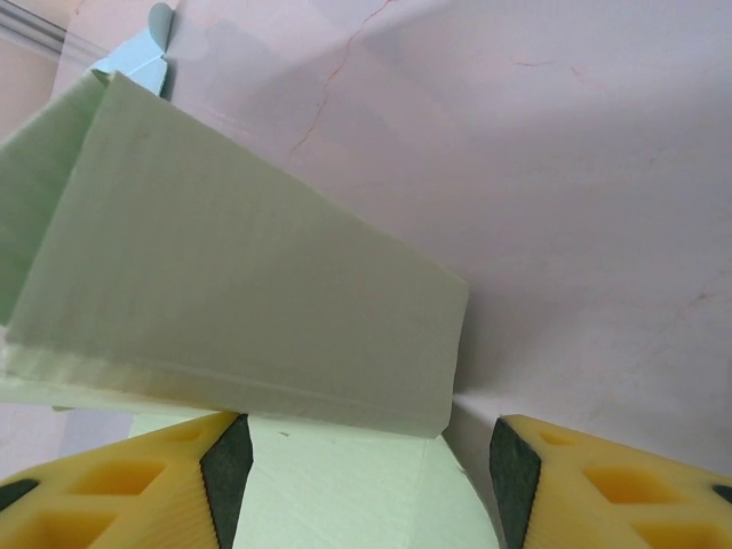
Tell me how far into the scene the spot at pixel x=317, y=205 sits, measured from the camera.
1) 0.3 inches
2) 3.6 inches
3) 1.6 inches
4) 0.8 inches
2)
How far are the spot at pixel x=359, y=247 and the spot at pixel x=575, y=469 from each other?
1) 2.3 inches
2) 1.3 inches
1)
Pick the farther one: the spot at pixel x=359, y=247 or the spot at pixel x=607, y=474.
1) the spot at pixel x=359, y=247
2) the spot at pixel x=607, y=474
1)
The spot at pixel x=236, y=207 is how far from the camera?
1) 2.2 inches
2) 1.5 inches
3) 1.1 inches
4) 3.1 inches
4)
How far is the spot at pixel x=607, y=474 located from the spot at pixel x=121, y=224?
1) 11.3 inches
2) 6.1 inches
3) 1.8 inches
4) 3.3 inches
4)
